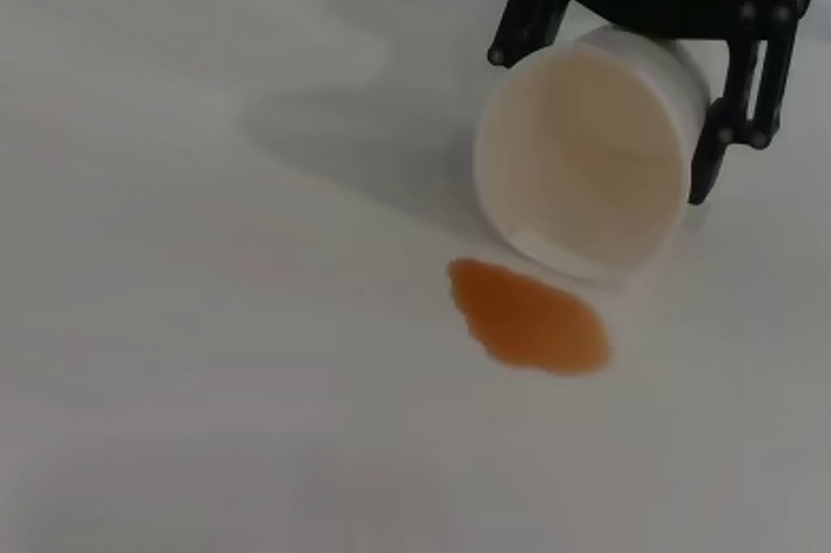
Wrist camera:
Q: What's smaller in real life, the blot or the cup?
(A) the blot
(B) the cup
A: A
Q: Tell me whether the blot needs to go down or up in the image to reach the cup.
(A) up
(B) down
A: A
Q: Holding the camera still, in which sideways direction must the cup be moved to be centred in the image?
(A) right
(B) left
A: B
